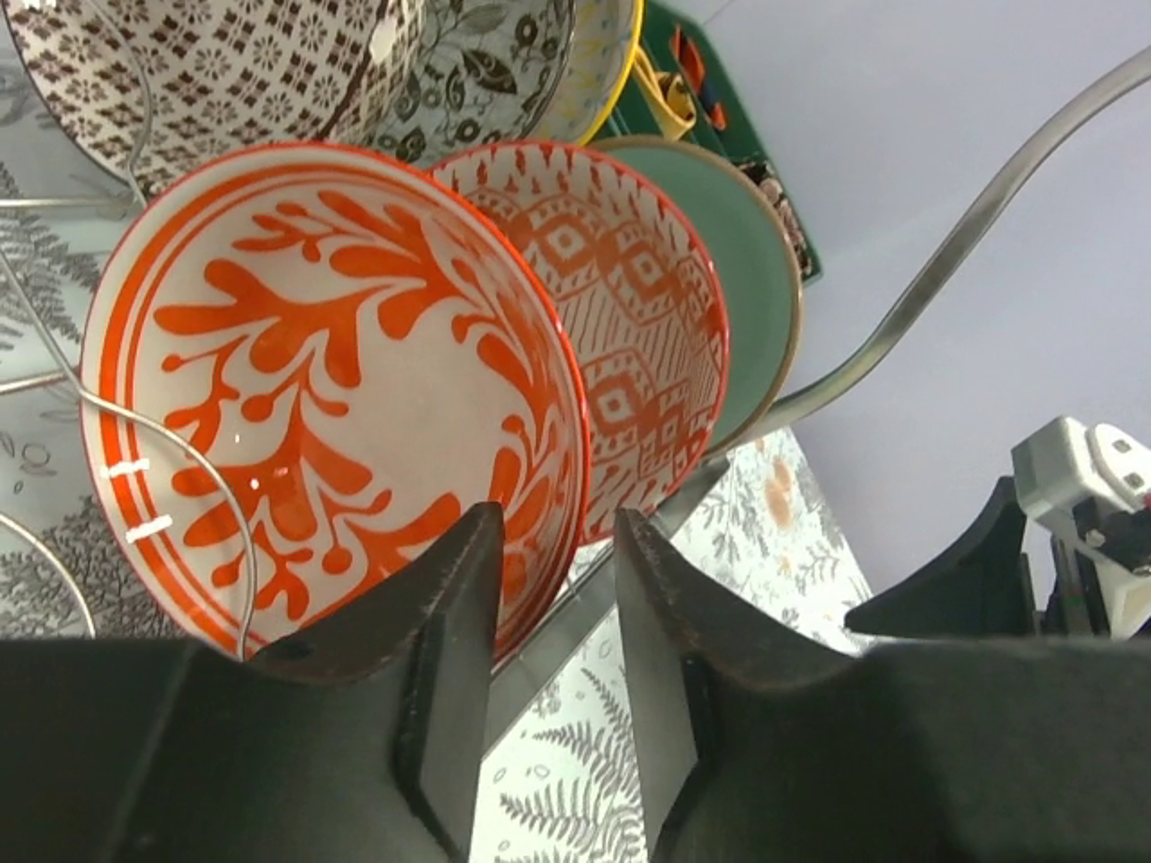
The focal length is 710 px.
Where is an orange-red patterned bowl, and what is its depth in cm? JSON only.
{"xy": [621, 261], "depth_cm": 22.7}
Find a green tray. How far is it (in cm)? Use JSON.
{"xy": [657, 27], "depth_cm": 52.0}
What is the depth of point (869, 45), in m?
0.57
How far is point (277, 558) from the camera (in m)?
0.17
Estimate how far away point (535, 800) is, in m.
0.26
